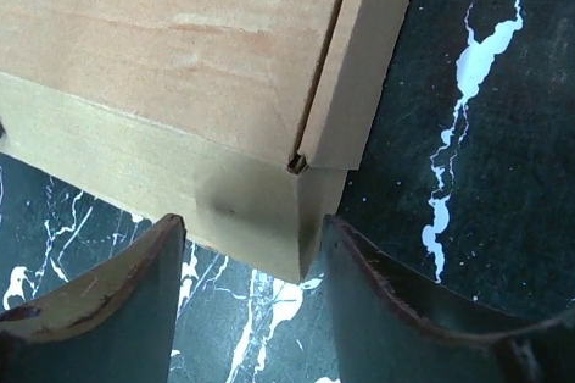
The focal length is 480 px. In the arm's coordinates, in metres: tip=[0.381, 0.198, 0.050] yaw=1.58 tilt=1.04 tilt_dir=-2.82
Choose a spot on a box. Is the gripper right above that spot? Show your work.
Box: pixel (174, 38)
Where the gripper would land: (253, 230)
Error right in the image ≈ -0.017 m
Error up in the image ≈ 0.059 m
Image right, in the arm's axes = (cos(yaw), sin(yaw)) = (cos(1.58), sin(1.58)) = (-0.009, 1.000)
Image up, in the arm's axes = (-sin(yaw), cos(yaw)) = (-1.000, -0.009)
Move = error right * image right + error up * image up = -0.017 * (-0.009, 1.000) + 0.059 * (-1.000, -0.009) = (-0.059, -0.018) m
Target = tip + move = (0.381, 0.198) + (-0.059, -0.018) = (0.322, 0.180) m
Length of the move = sqrt((-0.059)^2 + (-0.018)^2) = 0.062 m
Lined up (within 0.02 m)? 0.062 >= 0.02, so no
